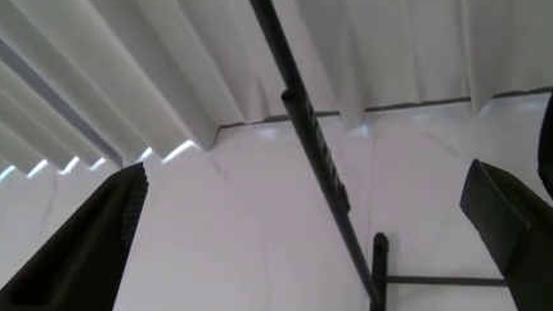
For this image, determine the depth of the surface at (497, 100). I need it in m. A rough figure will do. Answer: Roughly 1.31 meters
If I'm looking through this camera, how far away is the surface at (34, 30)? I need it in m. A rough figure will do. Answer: Roughly 1.31 meters
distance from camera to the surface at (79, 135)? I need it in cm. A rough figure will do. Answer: Roughly 160 centimeters
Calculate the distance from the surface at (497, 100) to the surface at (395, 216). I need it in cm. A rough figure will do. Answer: Roughly 50 centimeters
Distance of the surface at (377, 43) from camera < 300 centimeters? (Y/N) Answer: Y
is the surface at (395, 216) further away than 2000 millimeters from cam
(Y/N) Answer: N
